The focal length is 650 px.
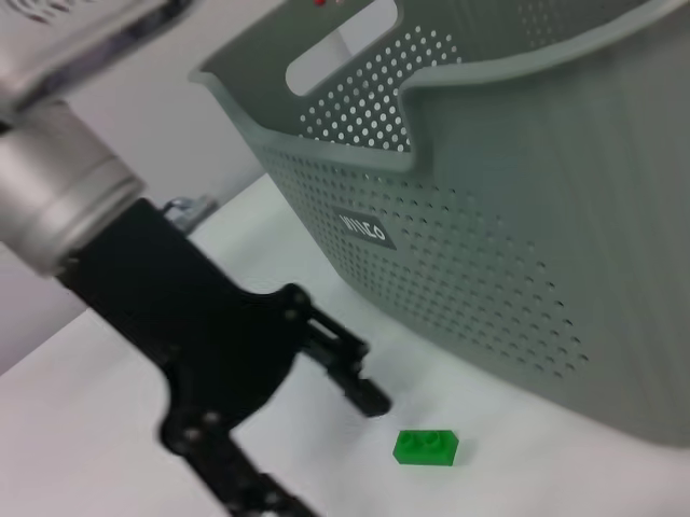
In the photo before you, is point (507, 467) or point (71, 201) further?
point (507, 467)

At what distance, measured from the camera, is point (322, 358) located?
1.099 feet

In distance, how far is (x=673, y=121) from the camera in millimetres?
181

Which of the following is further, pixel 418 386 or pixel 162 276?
pixel 418 386

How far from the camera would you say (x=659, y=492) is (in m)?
0.27

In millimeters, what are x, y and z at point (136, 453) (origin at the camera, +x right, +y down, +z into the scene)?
(-157, 141, 481)

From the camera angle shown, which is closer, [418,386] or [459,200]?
[459,200]

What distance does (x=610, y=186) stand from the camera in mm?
193

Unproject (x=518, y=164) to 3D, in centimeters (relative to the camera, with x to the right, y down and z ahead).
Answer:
(5.2, -3.1, 20.6)

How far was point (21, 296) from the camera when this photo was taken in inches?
29.25

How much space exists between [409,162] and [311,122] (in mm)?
264

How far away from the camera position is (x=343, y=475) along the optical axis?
0.36 metres

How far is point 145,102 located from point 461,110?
0.61 meters

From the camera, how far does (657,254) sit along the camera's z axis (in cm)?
20.5

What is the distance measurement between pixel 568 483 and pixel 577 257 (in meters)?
0.12

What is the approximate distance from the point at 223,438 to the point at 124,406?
12.44 inches

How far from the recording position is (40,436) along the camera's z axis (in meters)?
0.57

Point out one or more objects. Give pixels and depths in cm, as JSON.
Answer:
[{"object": "small green block", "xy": [426, 446], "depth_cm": 33.8}, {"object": "grey-green bin", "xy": [507, 215], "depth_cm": 23.2}]
